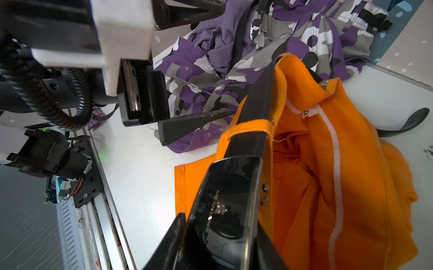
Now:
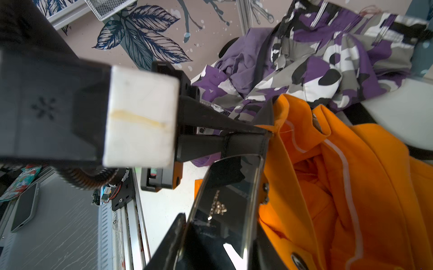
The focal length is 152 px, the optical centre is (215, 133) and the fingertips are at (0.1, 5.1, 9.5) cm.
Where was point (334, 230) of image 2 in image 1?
[317, 204]
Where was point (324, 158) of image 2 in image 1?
[312, 137]
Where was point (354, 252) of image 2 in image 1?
[335, 223]
